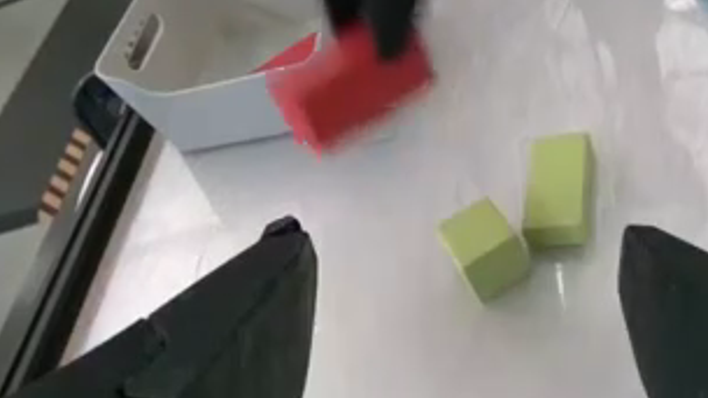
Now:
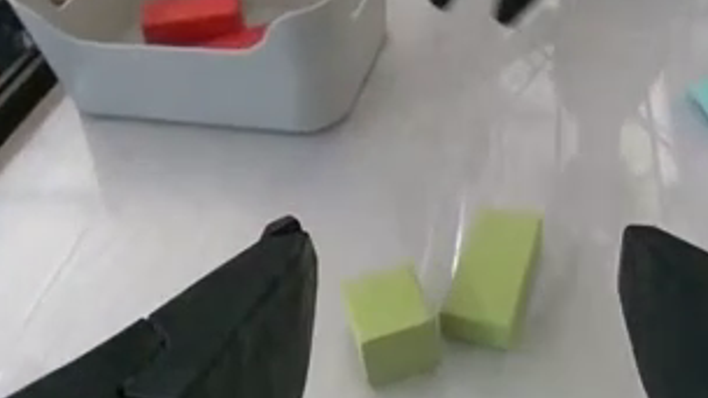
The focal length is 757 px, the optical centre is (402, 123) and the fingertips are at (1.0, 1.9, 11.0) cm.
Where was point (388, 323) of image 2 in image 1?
[479, 248]
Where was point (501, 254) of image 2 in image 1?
[560, 173]
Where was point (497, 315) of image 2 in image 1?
[569, 220]
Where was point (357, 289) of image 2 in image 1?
[450, 227]
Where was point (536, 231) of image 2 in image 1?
[586, 146]
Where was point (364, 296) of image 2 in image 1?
[456, 231]
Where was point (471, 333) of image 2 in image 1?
[550, 239]
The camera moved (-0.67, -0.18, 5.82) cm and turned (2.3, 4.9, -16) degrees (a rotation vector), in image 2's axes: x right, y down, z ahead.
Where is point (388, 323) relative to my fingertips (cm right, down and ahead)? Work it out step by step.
Match in image 1: (479, 248)
Lens distortion: small
Without the rotation = (479, 248) rotated by (-2.3, -4.9, 16) degrees = (373, 286)
Parallax in y = 286 - 323 = -37 px
Pixels from centre = 286 - 123 = 163 px
Depth = (focal length * move down - pixels from centre * move ahead) / parallax = (757 * (-0.18) - 163 * 5.82) / (-37) = (-136.26 - 948.66) / (-37) = -1084.92 / (-37) = 29.3 cm
Right of the camera = (x - centre x) * depth / focal length = (388 - 402) * 29.3 / 757 = -0.5 cm
Down from the camera = (y - centre y) * depth / focal length = (323 - 123) * 29.3 / 757 = 7.7 cm
Offset = (right, down, depth) - fingertips = (-0.5, 7.7, 29.3) - (1.0, 1.9, 11.0) = (-1.5, 5.8, 18.3) cm
Between the fingers? no
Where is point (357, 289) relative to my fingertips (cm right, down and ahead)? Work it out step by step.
Match in image 1: (450, 227)
Lens distortion: small
Without the rotation = (450, 227) rotated by (-2.3, -4.9, 16) degrees = (351, 258)
Parallax in y = 258 - 289 = -31 px
Pixels from centre = 258 - 123 = 135 px
Depth = (focal length * move down - pixels from centre * move ahead) / parallax = (757 * (-0.18) - 135 * 5.82) / (-31) = (-136.26 - 785.7) / (-31) = -921.96 / (-31) = 29.7 cm
Right of the camera = (x - centre x) * depth / focal length = (357 - 402) * 29.7 / 757 = -1.8 cm
Down from the camera = (y - centre y) * depth / focal length = (289 - 123) * 29.7 / 757 = 6.5 cm
Offset = (right, down, depth) - fingertips = (-1.8, 6.5, 29.7) - (1.0, 1.9, 11.0) = (-2.8, 4.6, 18.7) cm
Between the fingers? no
